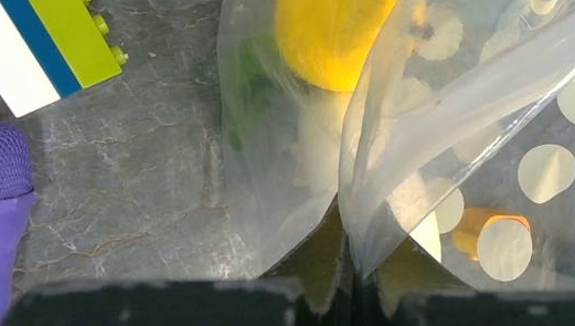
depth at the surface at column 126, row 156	277 millimeters
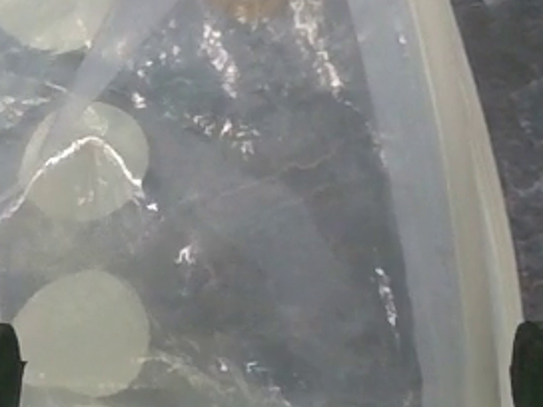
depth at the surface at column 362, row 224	198 millimeters
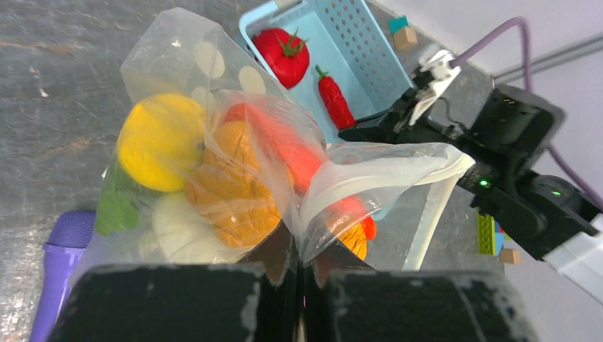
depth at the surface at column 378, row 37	456 millimeters
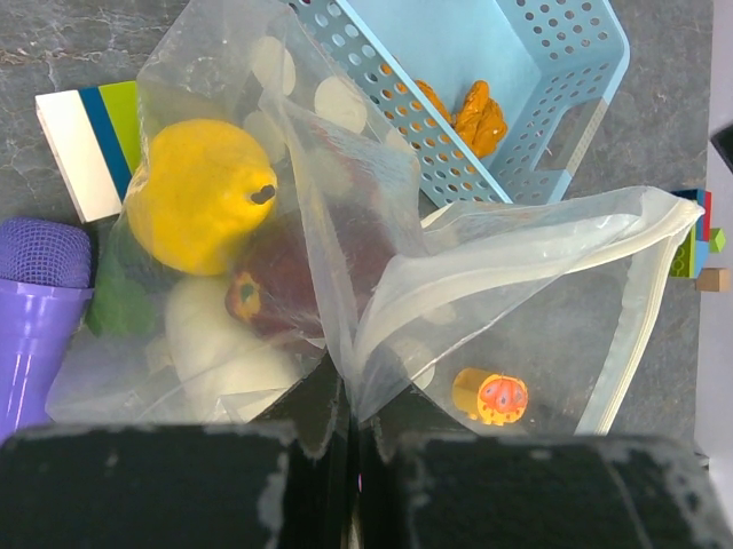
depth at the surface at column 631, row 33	573 millimeters
